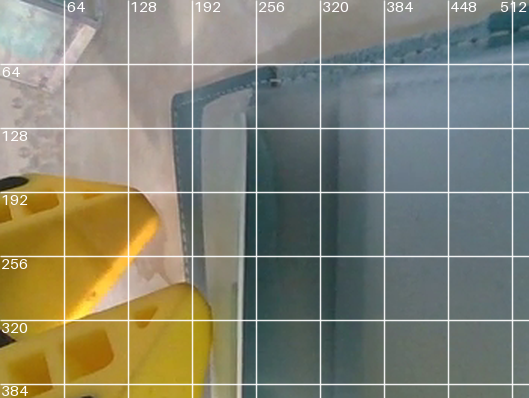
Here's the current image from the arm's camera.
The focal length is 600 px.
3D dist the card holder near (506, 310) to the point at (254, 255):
2.5 inches
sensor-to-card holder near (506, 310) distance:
2.7 inches
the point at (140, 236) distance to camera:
6.5 inches
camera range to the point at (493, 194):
2.7 inches
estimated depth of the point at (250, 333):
5.0 inches
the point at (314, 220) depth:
4.1 inches
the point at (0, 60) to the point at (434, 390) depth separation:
7.3 inches
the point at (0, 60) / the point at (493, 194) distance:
10.0 inches
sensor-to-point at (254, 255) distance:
5.0 inches
